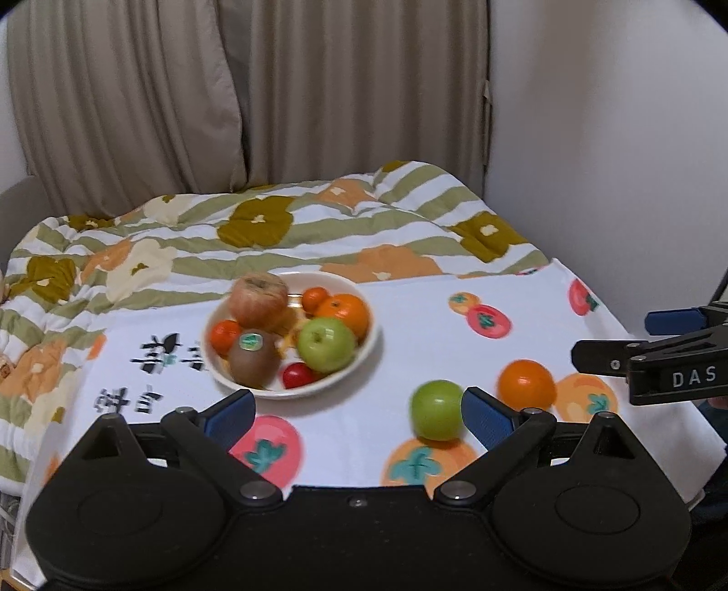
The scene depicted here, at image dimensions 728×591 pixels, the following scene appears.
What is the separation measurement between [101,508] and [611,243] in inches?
40.91

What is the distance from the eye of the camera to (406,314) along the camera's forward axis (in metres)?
0.41

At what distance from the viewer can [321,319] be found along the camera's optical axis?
1.008ft

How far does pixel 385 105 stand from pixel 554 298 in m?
1.13

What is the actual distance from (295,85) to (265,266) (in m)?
0.79

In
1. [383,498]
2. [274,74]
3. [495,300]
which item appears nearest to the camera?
[383,498]

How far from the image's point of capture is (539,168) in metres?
0.98

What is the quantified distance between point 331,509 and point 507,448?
0.155 ft

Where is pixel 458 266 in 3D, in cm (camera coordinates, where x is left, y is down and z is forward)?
(-24.3, -11.8, 78.7)

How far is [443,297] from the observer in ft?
1.44

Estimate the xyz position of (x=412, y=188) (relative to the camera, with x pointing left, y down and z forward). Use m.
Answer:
(-0.187, -0.432, 1.092)

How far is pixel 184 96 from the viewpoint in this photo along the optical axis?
0.92 m

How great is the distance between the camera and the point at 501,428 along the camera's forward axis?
0.338 feet

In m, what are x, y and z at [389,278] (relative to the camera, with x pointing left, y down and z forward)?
(-0.072, -0.084, 0.765)

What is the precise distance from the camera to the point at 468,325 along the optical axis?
39.7 centimetres

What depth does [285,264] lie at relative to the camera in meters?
0.83

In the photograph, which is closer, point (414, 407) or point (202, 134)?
point (414, 407)

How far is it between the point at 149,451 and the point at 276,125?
1.36 meters

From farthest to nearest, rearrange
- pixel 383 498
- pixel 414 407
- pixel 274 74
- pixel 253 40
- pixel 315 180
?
pixel 315 180 > pixel 274 74 > pixel 253 40 > pixel 414 407 > pixel 383 498

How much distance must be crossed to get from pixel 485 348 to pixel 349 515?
34.2 centimetres

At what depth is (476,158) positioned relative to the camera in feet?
4.30

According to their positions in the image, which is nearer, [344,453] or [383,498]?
[383,498]

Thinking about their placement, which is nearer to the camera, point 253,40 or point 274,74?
point 253,40
